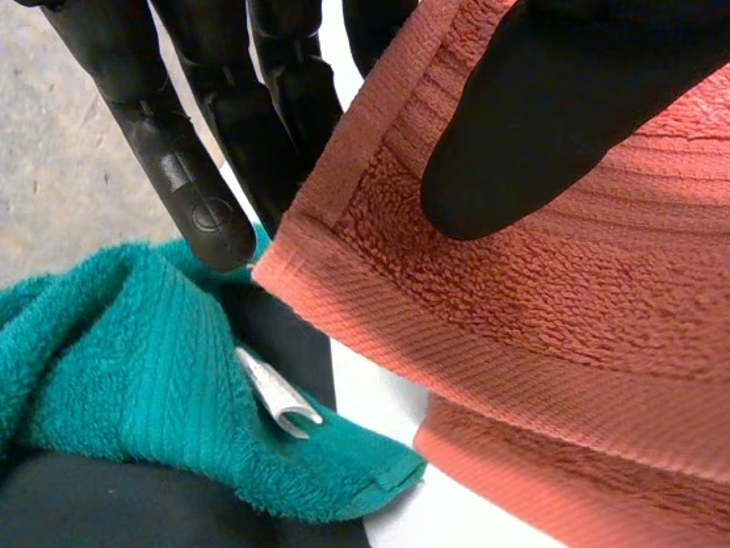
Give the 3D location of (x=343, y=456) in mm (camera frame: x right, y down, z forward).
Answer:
(-8, 66, 187)

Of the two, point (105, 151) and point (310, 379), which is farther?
point (105, 151)

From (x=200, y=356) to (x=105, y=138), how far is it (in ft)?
1.457

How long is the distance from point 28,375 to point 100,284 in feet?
0.122

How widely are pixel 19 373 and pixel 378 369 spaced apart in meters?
0.133

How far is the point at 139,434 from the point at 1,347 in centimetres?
5.5

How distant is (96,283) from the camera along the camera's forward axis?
0.183 meters

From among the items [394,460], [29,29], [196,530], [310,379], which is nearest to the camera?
[196,530]

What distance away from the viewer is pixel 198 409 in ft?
0.555

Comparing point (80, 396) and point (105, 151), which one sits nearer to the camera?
point (80, 396)

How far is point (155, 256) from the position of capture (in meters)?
0.196

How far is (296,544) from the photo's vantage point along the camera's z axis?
17.1 centimetres

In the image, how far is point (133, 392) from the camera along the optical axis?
16.7 cm

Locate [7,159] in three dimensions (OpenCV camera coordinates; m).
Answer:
(-0.347, -0.111, 0.489)

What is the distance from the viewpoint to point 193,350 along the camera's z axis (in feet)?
0.592

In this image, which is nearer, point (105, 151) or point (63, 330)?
point (63, 330)

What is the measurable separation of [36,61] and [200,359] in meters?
0.467

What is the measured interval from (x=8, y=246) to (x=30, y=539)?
45.0 cm

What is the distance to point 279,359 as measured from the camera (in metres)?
0.259

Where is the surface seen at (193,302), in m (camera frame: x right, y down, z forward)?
(-0.065, 0.011, 0.195)

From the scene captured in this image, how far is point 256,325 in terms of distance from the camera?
27.5 centimetres

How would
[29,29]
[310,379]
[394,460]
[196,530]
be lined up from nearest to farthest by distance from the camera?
[196,530] < [394,460] < [310,379] < [29,29]

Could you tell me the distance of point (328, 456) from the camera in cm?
18.6
